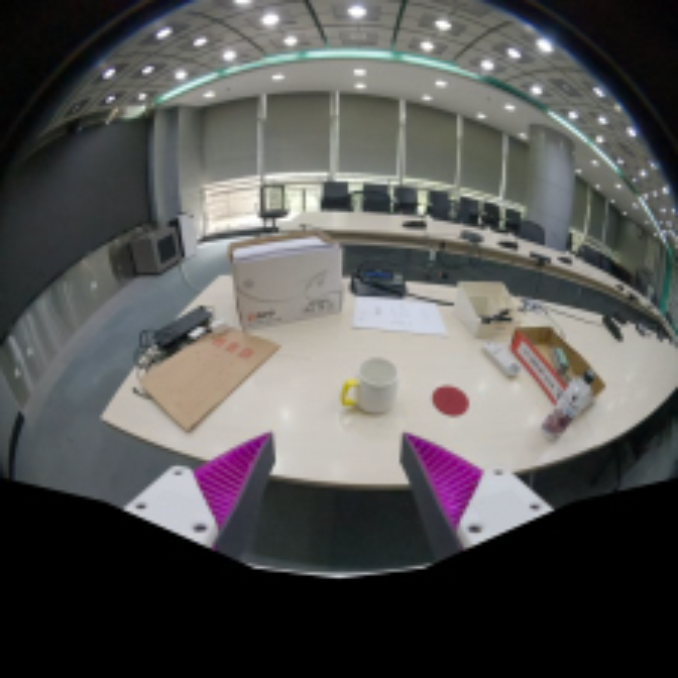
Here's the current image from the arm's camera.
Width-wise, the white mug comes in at 98mm.
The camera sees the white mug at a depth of 481mm.
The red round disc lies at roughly 552mm from the camera.
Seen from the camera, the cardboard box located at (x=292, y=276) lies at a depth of 712mm.
